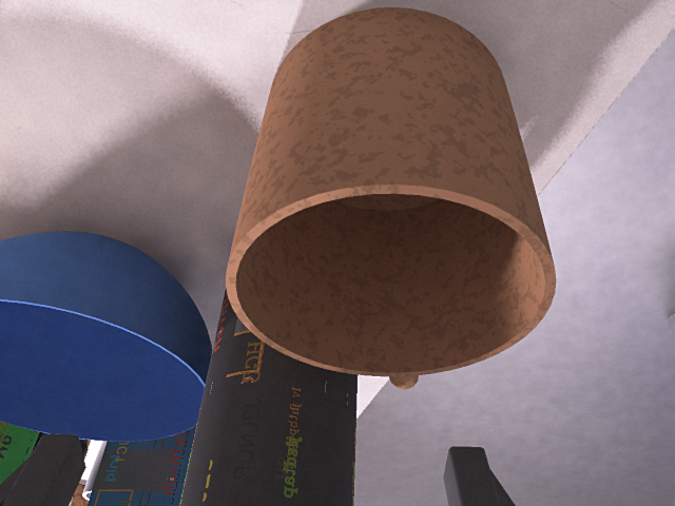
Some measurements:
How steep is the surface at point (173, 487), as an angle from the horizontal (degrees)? 90 degrees.
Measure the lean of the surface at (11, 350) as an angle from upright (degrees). 29 degrees.
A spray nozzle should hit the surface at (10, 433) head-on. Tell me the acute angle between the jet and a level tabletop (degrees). 0 degrees.
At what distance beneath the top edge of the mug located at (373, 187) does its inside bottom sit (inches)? 2.5 in.
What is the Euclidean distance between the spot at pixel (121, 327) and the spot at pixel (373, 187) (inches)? 4.6 in.
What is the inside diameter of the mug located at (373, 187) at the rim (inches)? 2.8 in.
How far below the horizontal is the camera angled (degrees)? 39 degrees.
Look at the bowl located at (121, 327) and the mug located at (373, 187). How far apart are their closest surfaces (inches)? 2.2 in.
